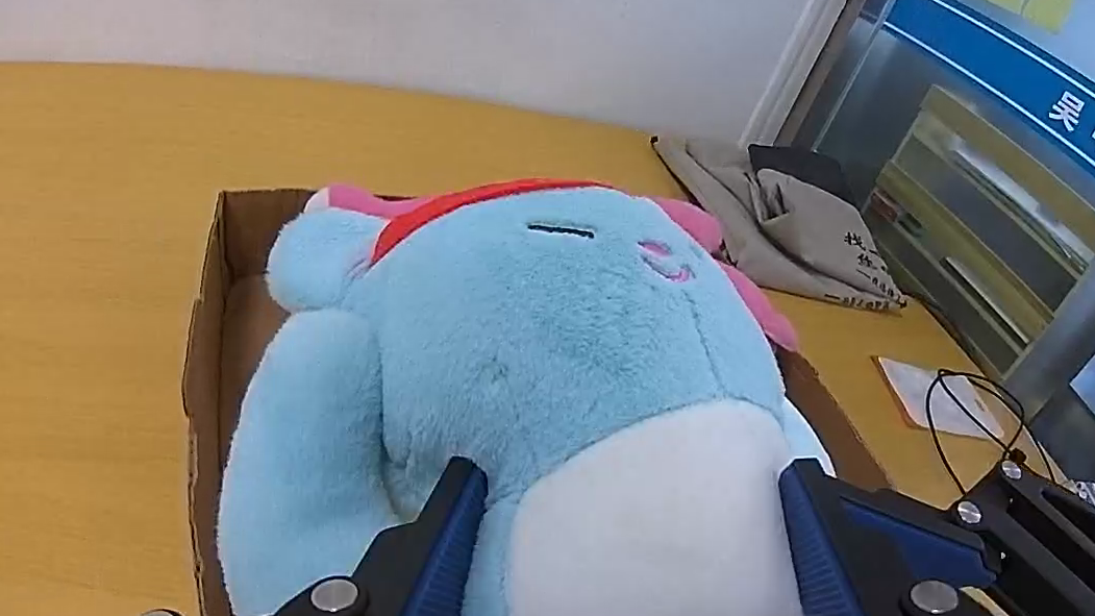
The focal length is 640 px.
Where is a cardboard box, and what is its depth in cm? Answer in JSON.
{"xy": [232, 323], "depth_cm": 38.1}
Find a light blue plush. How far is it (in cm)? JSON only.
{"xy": [499, 342], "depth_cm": 11.2}
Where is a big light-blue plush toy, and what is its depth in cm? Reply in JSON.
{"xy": [551, 333], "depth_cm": 11.4}
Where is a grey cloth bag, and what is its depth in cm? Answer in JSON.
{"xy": [788, 233], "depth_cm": 78.4}
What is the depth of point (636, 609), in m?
0.089
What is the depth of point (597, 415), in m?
0.107
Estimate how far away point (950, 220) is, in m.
0.915
